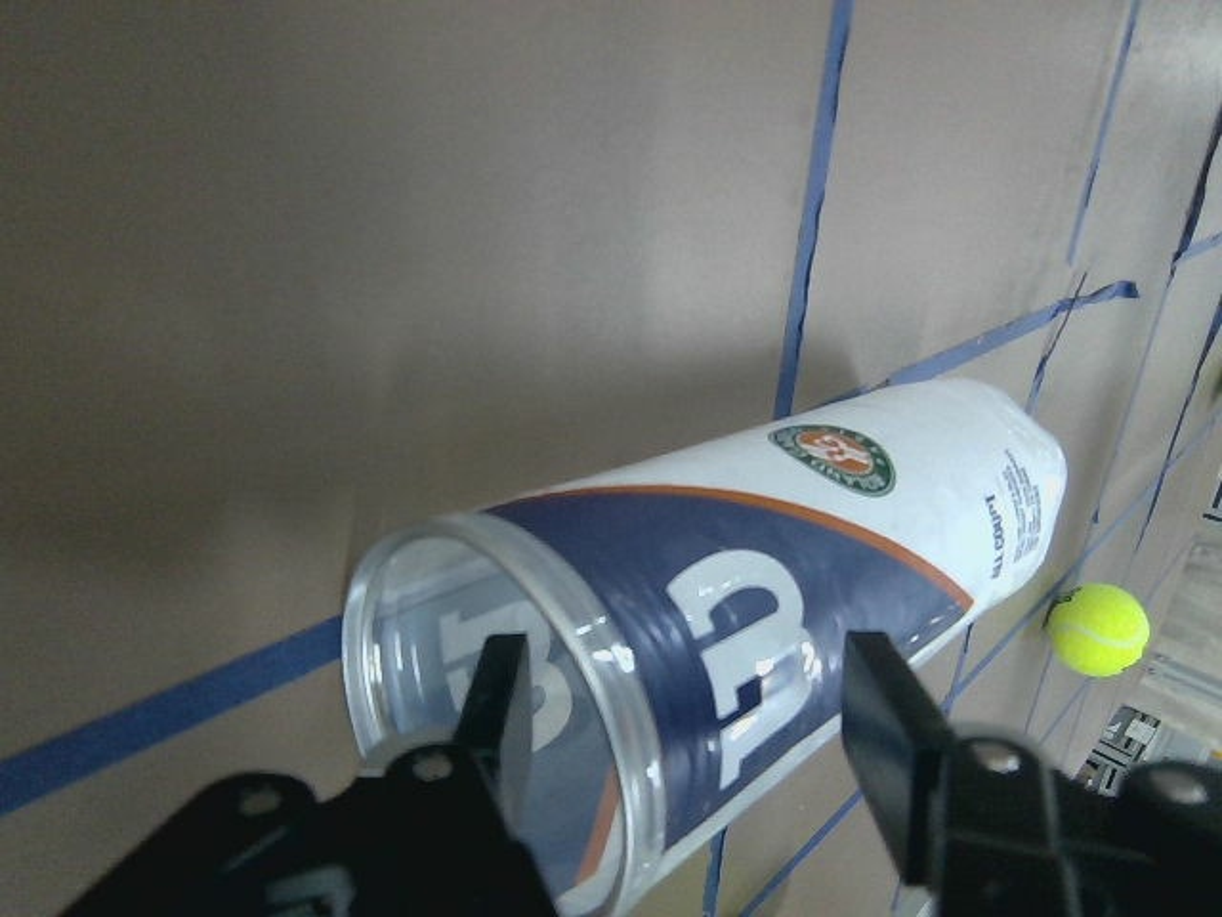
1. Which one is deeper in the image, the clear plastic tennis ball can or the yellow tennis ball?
the yellow tennis ball
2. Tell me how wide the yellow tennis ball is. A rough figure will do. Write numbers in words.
sixty-four millimetres
